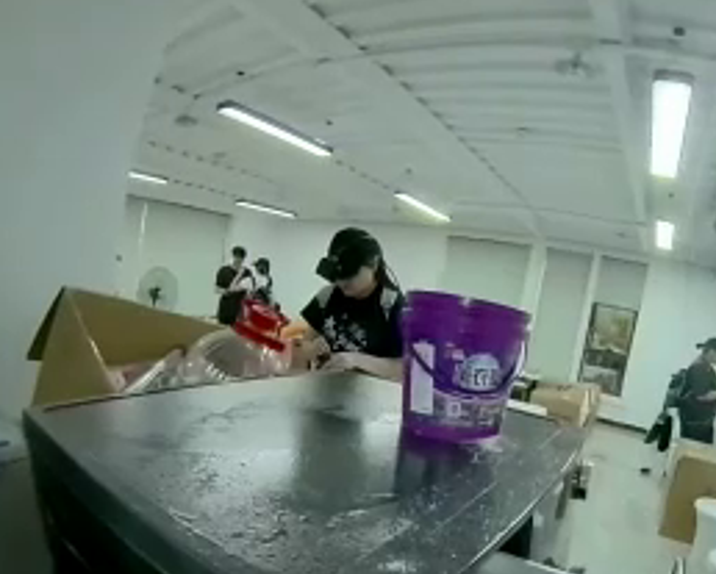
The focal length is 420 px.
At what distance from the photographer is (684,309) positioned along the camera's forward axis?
3.589m

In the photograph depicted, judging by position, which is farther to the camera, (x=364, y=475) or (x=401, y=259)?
(x=401, y=259)

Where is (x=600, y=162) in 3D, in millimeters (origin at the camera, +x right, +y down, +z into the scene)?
(1987, -1252, 3475)

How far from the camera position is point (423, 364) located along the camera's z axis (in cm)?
49.5

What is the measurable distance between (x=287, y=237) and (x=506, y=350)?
5.429 m

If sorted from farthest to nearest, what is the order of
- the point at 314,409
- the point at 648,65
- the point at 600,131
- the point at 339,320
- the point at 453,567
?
the point at 600,131 > the point at 648,65 > the point at 339,320 > the point at 314,409 > the point at 453,567

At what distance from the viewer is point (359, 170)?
5.457 meters

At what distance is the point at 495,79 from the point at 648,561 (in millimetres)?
3355

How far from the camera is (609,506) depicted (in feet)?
8.087

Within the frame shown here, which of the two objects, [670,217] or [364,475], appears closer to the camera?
[364,475]

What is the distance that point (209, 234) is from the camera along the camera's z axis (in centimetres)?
592.2

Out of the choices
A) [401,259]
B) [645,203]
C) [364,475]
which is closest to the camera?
[364,475]

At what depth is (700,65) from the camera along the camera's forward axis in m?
1.763

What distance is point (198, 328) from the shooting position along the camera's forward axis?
138.2 centimetres

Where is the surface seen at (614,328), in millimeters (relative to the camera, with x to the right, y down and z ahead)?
(2632, 299, 3946)

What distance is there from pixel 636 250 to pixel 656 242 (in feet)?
0.788

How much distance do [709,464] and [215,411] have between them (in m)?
2.814

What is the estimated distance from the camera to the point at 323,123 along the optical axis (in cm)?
441.8

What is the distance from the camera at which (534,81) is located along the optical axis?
2.748 m

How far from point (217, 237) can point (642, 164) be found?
16.125ft

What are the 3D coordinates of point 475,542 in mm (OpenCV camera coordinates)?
(68, 169, 243)

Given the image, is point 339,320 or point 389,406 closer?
point 389,406

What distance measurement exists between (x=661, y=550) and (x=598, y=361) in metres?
2.498
